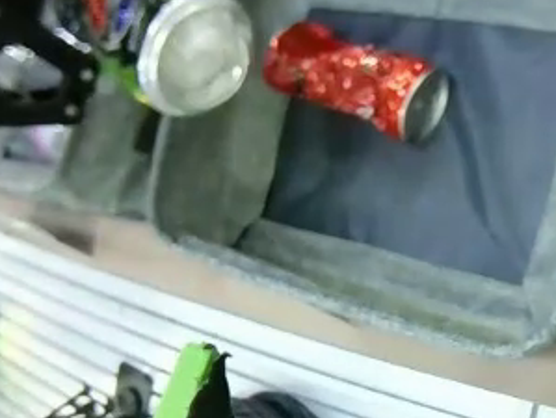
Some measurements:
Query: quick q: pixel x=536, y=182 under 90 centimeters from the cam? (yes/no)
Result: Yes.
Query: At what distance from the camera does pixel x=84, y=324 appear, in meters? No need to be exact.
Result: Around 0.83 meters.
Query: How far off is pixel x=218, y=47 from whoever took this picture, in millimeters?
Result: Around 295 millimeters.
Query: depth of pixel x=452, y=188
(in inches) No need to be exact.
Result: Around 16 inches.
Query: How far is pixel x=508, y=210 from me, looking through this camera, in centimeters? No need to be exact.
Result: Around 40 centimeters.
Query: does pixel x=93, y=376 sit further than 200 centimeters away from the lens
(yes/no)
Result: No.
